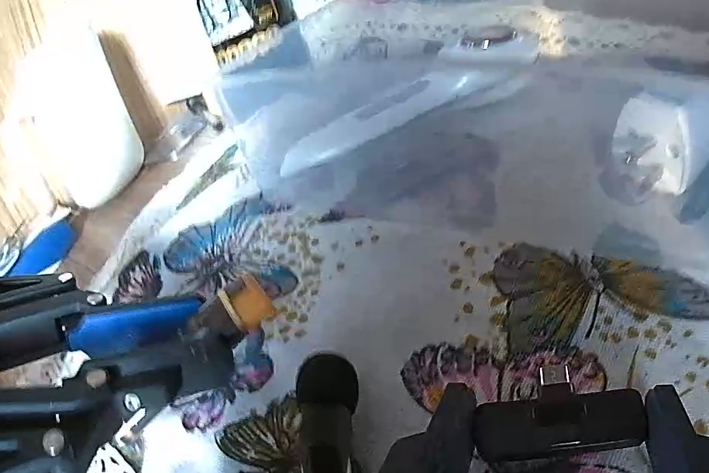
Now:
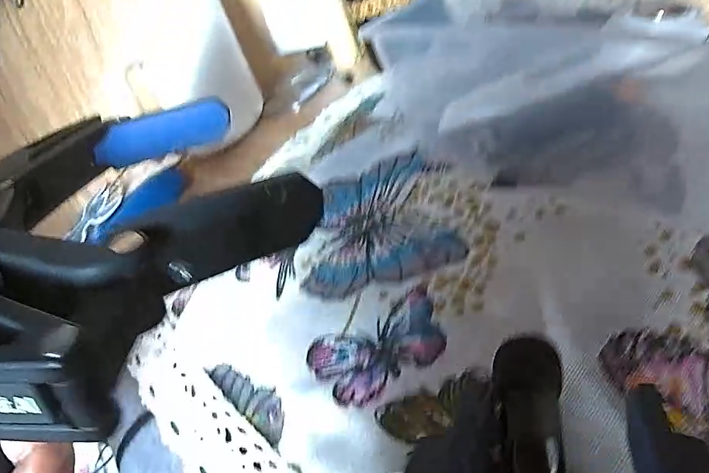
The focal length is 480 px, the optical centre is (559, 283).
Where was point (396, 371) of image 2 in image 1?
[232, 397]
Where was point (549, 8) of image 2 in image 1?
[398, 44]
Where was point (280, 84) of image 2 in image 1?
[161, 134]
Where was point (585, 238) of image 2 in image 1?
[396, 262]
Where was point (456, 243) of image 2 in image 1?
[288, 277]
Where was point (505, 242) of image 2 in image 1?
[328, 272]
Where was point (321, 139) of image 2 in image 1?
[186, 189]
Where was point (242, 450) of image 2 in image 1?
out of view
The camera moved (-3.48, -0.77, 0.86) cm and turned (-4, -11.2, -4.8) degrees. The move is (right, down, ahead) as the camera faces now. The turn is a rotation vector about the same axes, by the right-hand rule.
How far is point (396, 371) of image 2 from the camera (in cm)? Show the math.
In image 1: (232, 397)
Lens distortion: too large to triangulate
Depth ≈ 15.0 cm
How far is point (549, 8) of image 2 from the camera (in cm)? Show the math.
In image 1: (398, 44)
Lens distortion: too large to triangulate
Depth ≈ 29.6 cm
